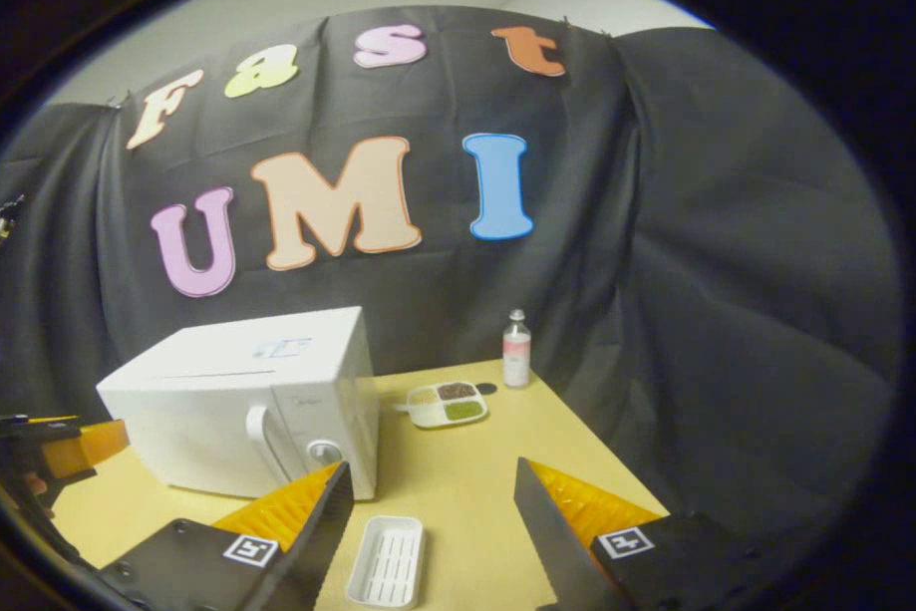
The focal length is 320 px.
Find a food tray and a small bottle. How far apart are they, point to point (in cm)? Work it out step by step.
Food tray: at (447, 404), depth ~ 64.8 cm
Small bottle: at (516, 350), depth ~ 66.6 cm
Difference in the image plane ~ 19.7 cm
Depth difference = 66.6 - 64.8 = 1.8 cm
Straight-line distance = sqrt(difference in the image plane**2 + depth difference**2) = sqrt(19.7**2 + 1.8**2) = 19.8 cm
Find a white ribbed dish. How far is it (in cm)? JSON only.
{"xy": [388, 562], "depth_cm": 29.8}
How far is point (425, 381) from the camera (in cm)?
78.3
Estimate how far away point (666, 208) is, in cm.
56.3
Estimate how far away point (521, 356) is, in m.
0.67
